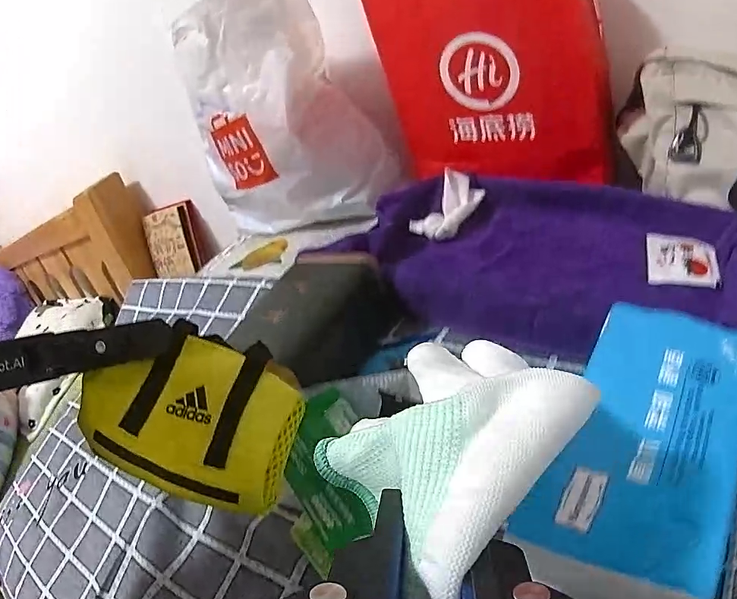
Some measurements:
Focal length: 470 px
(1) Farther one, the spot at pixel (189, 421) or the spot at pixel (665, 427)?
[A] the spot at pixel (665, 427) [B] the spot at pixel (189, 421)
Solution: B
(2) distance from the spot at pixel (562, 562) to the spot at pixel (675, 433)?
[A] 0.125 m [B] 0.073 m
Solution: B
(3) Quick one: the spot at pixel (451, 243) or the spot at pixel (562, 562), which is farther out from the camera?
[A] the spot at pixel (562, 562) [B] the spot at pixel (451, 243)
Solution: B
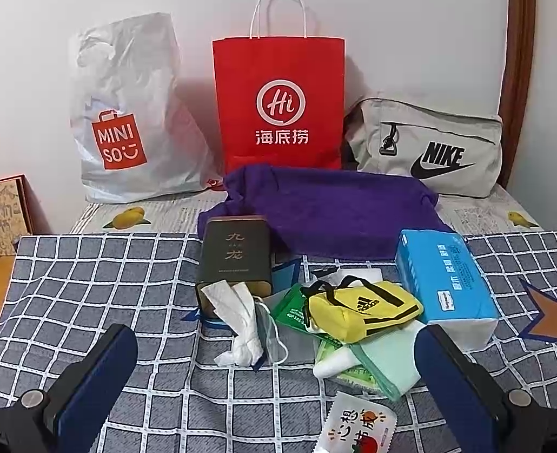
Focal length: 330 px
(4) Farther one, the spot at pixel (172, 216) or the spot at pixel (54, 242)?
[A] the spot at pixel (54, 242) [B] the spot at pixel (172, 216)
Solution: B
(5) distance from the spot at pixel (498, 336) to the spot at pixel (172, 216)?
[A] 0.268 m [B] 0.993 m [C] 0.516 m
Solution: C
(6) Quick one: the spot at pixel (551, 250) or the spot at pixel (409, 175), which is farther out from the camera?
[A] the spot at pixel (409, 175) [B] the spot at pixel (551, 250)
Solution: A
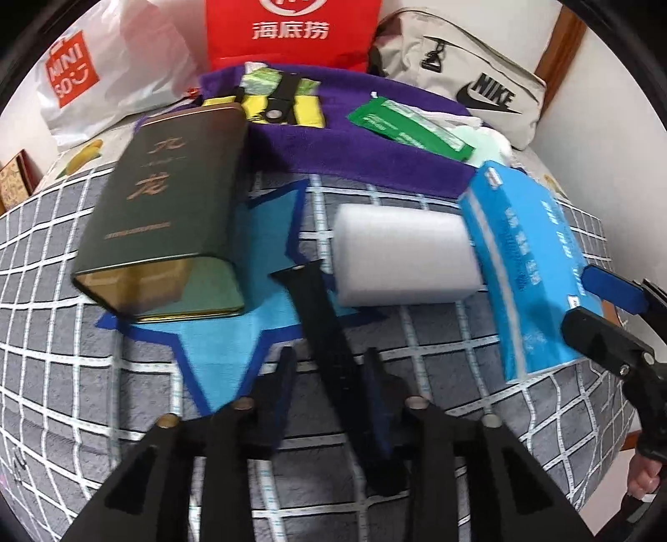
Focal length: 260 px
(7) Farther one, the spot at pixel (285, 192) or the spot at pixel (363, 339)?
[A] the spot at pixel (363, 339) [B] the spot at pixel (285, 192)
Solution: B
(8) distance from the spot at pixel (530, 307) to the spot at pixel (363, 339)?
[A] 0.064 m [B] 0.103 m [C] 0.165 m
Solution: B
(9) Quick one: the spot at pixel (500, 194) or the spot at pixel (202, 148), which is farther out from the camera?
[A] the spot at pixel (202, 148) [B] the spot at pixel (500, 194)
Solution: B
